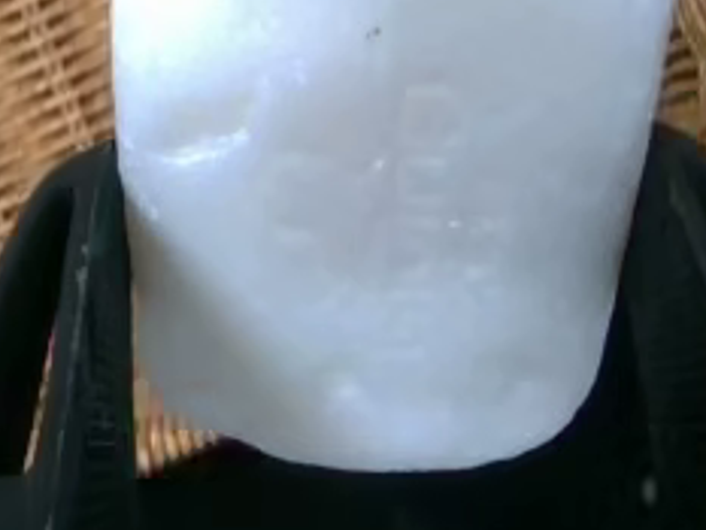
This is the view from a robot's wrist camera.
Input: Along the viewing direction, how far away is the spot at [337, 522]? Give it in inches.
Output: 10
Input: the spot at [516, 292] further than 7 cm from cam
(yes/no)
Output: yes
